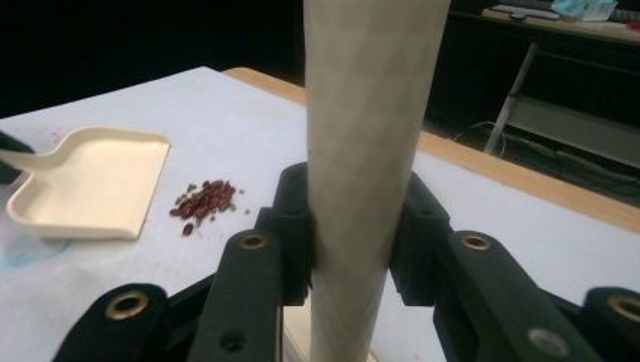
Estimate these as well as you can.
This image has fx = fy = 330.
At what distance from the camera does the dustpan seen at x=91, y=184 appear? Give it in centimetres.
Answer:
35.6 centimetres
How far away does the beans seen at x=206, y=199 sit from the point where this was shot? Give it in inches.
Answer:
13.7 inches
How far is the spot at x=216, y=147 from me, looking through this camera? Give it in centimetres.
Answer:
43.5 centimetres
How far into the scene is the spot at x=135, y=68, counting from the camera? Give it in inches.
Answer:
46.9 inches
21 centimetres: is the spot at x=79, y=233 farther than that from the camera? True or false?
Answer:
true
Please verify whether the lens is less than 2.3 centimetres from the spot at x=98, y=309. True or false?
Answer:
false
